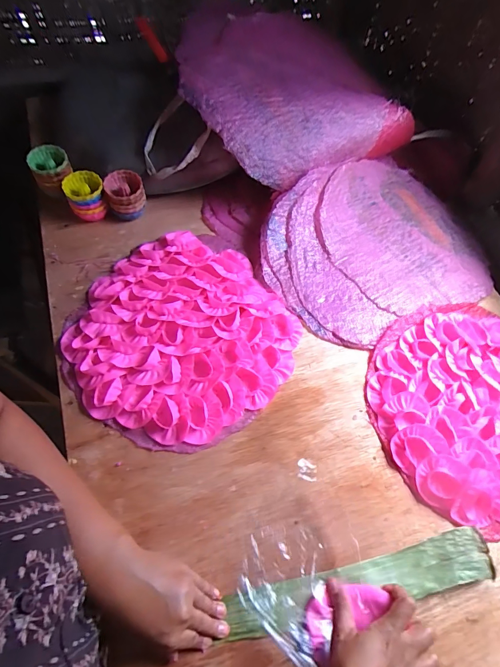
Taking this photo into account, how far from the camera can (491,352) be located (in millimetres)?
580

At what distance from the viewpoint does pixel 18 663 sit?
22.5 cm

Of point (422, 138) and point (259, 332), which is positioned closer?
point (259, 332)

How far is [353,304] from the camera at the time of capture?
61.3 centimetres

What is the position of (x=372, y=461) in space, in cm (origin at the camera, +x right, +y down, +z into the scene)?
(17.1, 17.9, 51.1)

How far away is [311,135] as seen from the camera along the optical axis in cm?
62.8

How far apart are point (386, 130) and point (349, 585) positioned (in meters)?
0.739

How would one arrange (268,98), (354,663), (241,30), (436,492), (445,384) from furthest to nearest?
(241,30) > (268,98) > (445,384) > (436,492) > (354,663)

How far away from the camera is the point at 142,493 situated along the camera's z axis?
46.6 centimetres

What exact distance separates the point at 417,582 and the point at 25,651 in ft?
1.391

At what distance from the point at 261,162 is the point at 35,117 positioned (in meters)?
0.510

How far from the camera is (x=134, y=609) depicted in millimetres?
349

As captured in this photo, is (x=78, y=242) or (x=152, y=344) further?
(x=78, y=242)

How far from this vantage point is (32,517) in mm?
283

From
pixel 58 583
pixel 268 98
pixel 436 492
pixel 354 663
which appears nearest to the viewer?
pixel 58 583

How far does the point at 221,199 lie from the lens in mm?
692

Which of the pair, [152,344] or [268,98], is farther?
[268,98]

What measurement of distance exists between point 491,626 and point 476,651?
0.111ft

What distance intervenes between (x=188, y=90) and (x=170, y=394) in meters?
0.486

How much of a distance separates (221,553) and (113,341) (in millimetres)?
315

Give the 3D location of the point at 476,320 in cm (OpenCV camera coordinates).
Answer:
(37.8, -2.1, 60.9)

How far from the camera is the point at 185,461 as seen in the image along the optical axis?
1.609 feet

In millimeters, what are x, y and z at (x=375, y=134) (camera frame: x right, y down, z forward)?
(231, -368, 675)
